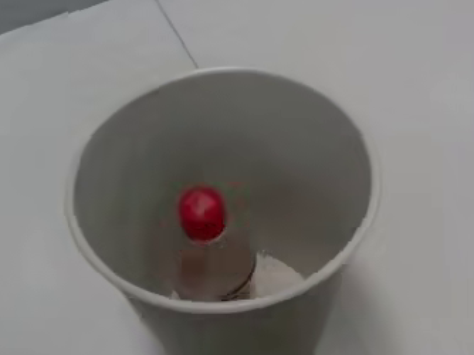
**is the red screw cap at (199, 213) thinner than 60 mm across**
yes

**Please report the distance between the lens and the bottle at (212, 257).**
approximately 373 mm

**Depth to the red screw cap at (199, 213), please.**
approximately 352 mm

